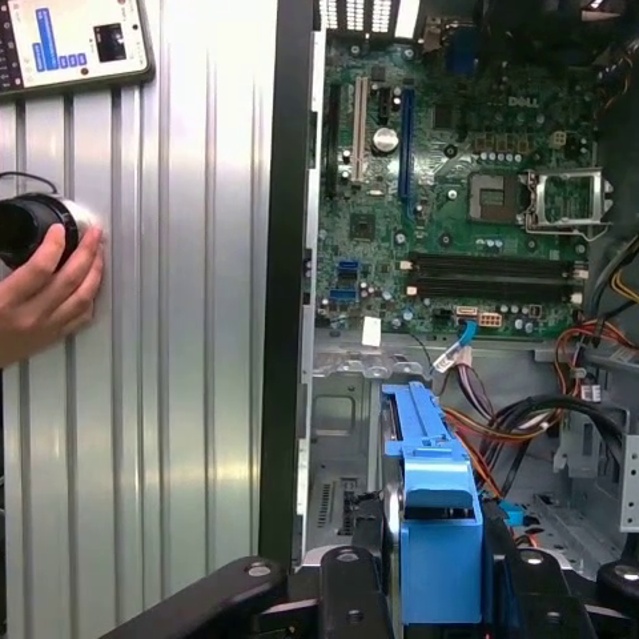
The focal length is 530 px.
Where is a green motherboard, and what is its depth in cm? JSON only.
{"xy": [435, 153], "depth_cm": 44.6}
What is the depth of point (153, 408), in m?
0.459
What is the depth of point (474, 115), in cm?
44.6
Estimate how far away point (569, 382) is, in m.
0.455
